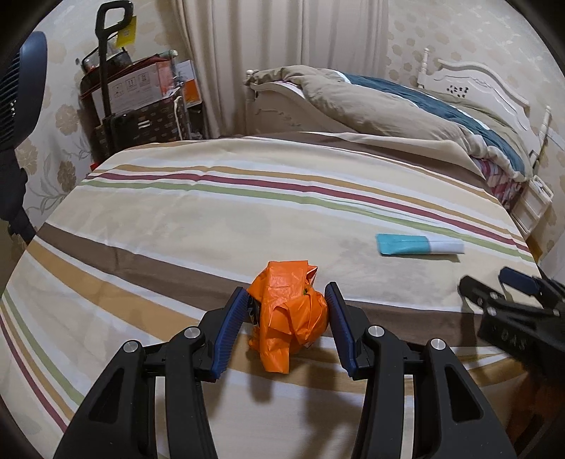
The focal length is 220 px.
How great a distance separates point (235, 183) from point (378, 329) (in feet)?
0.672

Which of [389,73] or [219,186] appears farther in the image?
[389,73]

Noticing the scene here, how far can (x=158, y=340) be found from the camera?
4.47 inches

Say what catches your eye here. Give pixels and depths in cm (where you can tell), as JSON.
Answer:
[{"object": "striped sheet", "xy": [212, 219], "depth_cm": 19.1}, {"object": "pale curtain", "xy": [275, 53], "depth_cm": 130.1}, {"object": "crumpled orange plastic bag", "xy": [290, 314], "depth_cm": 9.2}, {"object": "white carved headboard", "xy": [473, 76]}, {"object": "patterned bag", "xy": [141, 117]}]

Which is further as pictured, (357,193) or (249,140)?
(249,140)

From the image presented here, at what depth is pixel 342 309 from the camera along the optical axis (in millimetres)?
91

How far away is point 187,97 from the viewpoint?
1.180 meters

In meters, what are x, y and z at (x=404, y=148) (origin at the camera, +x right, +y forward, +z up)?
(0.196, 0.290, 0.143)

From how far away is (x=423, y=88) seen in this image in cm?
163.9

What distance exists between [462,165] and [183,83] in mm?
1545

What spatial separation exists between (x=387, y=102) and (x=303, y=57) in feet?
4.911

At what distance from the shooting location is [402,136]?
35.9 centimetres

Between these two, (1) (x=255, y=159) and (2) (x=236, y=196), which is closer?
(2) (x=236, y=196)

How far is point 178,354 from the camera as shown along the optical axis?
61 mm

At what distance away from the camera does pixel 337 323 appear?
0.090 meters

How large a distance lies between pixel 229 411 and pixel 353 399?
7.0 centimetres

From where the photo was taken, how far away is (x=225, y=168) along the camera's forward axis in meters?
0.252

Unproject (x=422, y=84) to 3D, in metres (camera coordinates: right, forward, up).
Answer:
(1.588, 1.624, 1.747)
